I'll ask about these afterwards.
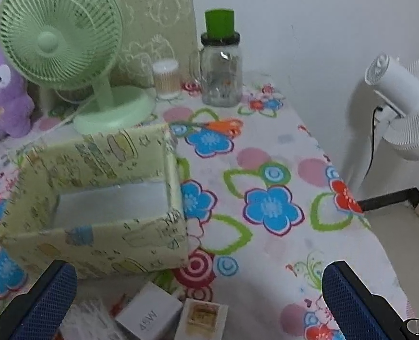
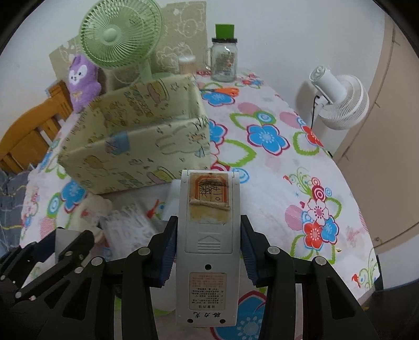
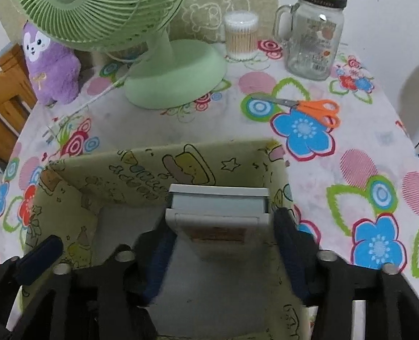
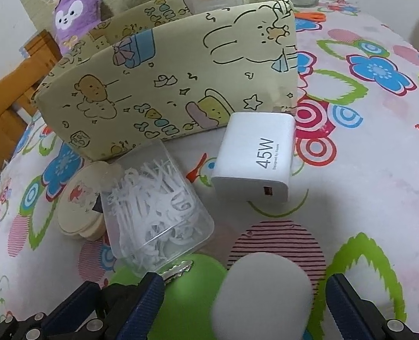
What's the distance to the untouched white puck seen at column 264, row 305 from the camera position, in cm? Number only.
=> 9.6
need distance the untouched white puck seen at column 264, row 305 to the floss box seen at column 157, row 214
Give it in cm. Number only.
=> 8.0
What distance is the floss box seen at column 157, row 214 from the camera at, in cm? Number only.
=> 13.9
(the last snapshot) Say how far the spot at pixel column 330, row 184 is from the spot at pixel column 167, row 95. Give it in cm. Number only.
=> 12.5
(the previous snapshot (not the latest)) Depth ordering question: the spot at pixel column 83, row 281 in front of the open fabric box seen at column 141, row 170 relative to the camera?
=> Yes
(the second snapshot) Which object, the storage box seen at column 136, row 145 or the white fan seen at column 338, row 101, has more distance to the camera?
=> white fan
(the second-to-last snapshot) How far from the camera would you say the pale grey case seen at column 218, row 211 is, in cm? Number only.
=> 9.3
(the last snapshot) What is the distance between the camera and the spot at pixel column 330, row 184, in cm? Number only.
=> 14.1
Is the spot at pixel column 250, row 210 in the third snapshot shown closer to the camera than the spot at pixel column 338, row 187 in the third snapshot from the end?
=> Yes
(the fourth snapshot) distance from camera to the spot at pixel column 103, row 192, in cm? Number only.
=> 18.0
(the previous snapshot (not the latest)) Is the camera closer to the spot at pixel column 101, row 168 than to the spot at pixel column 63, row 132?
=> Yes
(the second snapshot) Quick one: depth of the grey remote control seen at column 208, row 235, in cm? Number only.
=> 9.9
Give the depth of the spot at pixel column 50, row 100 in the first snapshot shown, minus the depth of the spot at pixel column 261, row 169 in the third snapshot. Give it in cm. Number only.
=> 46.6
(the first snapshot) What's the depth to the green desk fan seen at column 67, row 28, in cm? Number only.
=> 34.2
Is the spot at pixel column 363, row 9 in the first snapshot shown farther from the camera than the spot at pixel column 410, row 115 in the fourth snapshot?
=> Yes
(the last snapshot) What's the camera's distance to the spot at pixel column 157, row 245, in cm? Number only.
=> 12.7
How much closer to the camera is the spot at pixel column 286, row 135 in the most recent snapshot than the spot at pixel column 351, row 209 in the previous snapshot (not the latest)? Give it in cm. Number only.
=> 6.0
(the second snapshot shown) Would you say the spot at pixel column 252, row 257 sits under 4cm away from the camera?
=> No
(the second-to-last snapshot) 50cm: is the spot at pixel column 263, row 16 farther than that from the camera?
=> No
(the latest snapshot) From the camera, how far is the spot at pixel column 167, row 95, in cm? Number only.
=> 15.9
